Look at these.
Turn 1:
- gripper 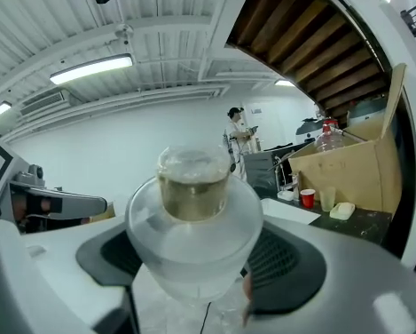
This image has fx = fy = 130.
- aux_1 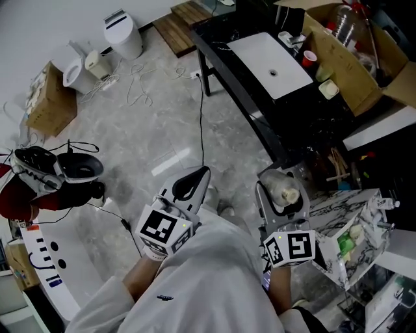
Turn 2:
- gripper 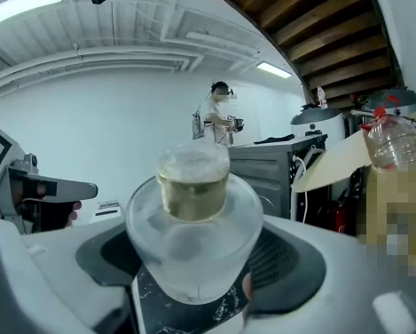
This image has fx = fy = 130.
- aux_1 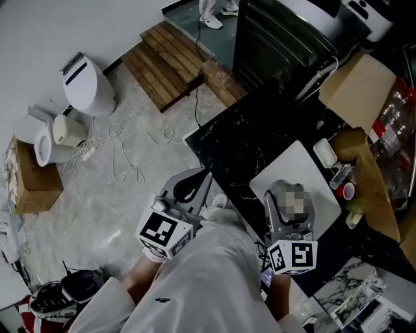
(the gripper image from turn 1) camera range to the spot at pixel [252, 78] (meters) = 2.39
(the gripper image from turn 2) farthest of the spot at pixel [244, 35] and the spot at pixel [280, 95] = spot at pixel [280, 95]
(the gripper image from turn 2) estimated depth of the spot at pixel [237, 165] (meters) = 0.82
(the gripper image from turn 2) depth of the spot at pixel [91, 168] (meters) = 1.47
